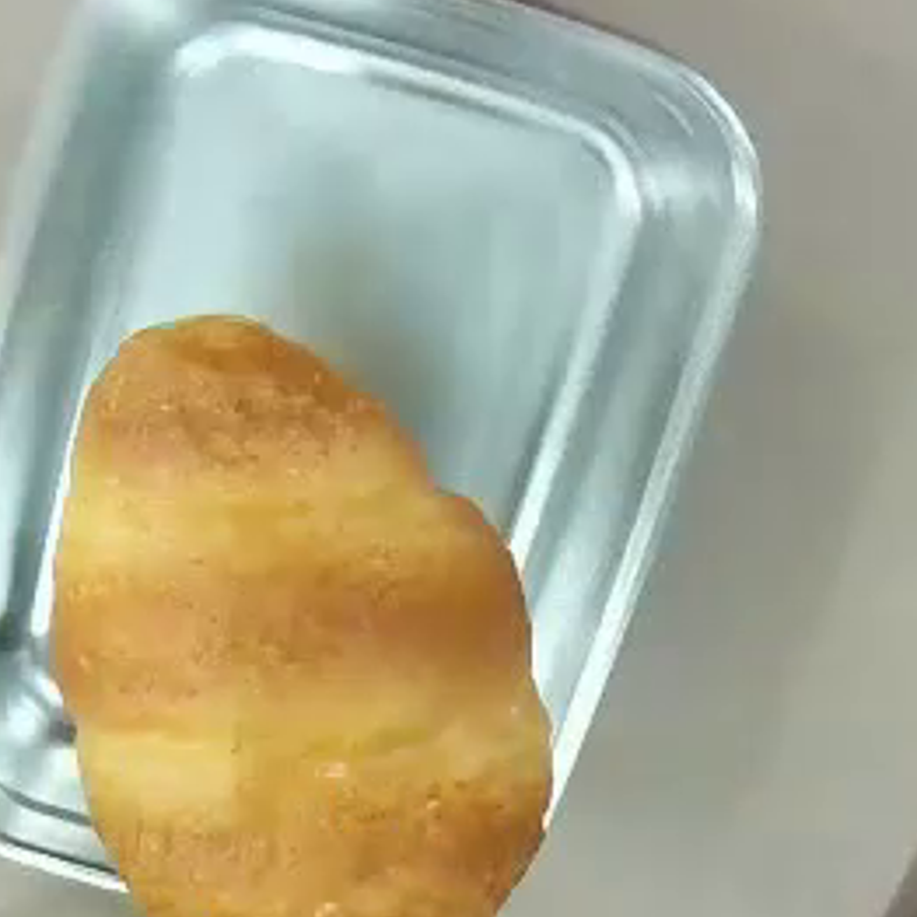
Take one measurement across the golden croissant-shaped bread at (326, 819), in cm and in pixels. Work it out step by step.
Actual size ≈ 4.1 cm
Edge pixels: (117, 867), (554, 767)
Apparent size = √((554 − 117)² + (867 − 767)²) = 448 px
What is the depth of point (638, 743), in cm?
30.3
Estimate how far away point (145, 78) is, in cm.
24.3
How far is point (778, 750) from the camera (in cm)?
30.4
